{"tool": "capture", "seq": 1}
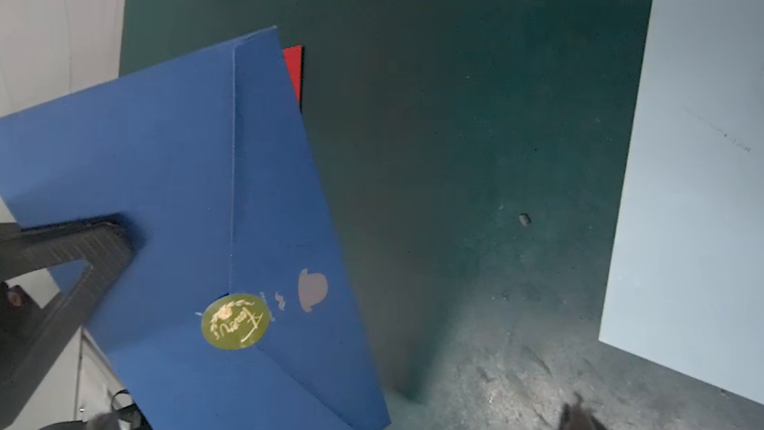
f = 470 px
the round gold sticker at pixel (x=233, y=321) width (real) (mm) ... 33
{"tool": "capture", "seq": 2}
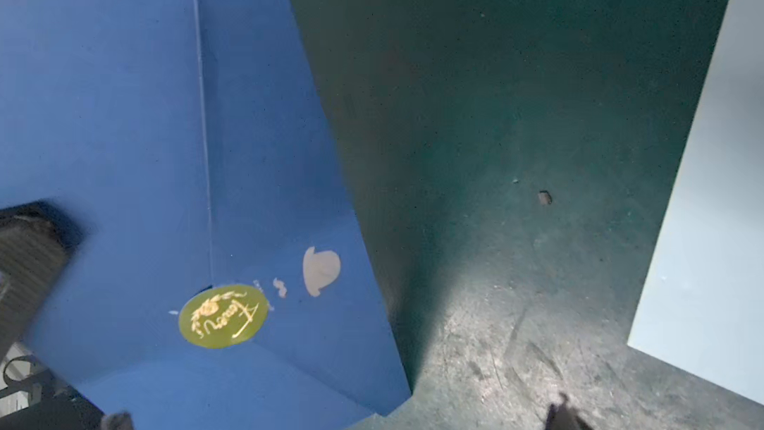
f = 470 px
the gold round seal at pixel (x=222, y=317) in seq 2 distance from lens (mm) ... 177
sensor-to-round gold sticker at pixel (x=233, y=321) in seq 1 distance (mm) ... 229
